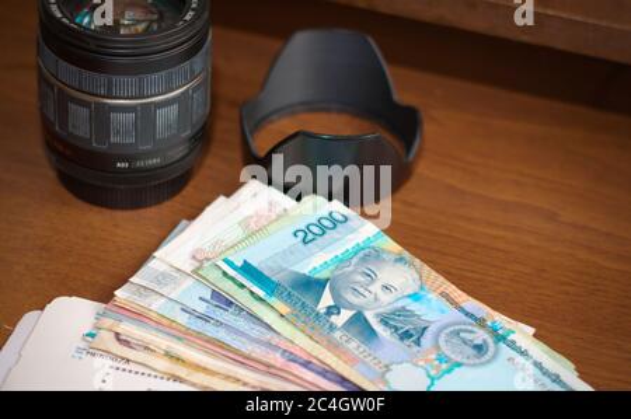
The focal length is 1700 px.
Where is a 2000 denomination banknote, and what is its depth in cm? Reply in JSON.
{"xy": [379, 307], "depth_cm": 62.8}
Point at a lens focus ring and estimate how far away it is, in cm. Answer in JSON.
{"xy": [125, 117], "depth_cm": 63.4}
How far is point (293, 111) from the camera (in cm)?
73.6
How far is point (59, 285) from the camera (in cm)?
63.9
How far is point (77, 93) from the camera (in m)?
0.632
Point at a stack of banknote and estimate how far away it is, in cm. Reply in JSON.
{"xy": [310, 307], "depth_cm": 62.4}
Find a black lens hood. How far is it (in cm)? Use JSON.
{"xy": [335, 91], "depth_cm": 74.3}
